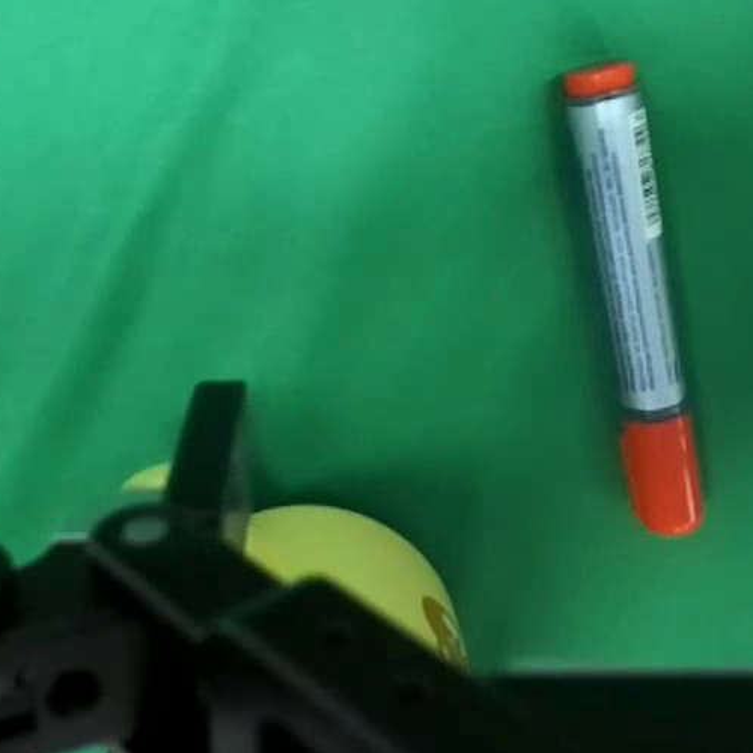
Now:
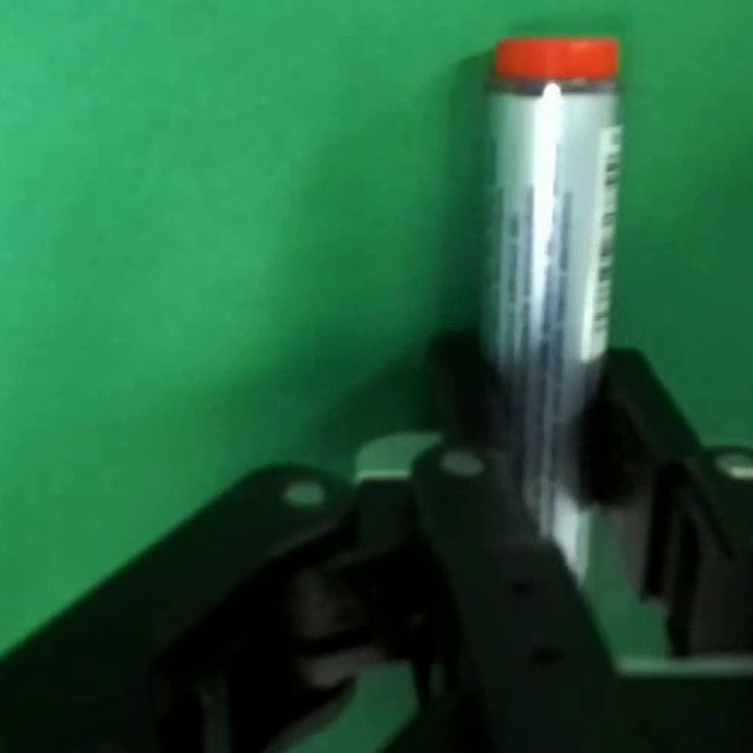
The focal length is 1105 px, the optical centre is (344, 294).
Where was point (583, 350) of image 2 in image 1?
moved
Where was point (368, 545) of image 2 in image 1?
on the gripper
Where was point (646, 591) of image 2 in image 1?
on the gripper
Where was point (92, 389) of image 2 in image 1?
[410, 193]
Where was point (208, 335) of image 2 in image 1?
[480, 169]
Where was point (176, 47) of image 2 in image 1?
[484, 1]
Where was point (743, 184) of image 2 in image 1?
out of view
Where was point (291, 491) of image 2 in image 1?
on the gripper
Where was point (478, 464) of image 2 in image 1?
on the gripper
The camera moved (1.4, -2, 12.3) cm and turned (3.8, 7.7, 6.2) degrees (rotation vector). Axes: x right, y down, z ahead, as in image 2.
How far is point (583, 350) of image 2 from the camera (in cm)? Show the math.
Match in image 1: it moved, so can't triangulate
Depth by eye ≈ 15.5 cm
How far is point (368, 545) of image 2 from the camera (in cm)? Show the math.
Match in image 1: it moves with the camera, so can't triangulate
Depth by eye ≈ 12.1 cm
